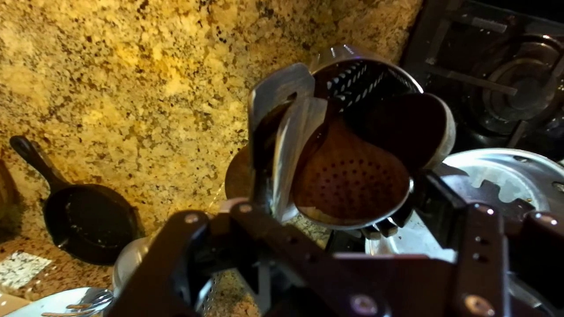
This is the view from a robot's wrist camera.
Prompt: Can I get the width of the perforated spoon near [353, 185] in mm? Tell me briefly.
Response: 73 mm, roughly.

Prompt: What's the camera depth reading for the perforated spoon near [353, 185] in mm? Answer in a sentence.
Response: That's 233 mm.

